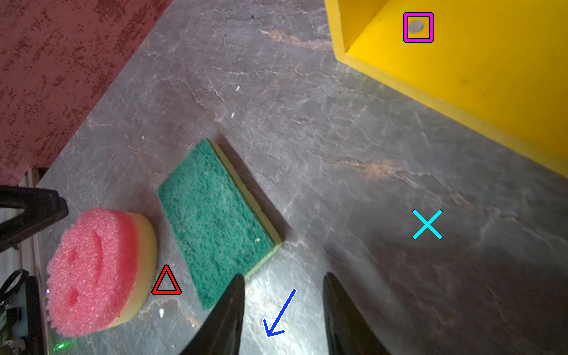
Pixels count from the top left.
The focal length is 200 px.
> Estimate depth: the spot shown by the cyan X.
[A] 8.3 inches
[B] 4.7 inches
[B] 4.7 inches
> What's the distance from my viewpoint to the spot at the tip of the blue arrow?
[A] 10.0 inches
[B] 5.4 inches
[B] 5.4 inches
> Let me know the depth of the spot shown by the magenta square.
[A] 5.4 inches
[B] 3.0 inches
[A] 5.4 inches
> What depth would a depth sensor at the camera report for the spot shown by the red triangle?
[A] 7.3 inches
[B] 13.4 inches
[A] 7.3 inches
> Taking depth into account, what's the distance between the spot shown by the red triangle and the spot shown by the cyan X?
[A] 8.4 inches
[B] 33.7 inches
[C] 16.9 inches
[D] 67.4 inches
[A] 8.4 inches
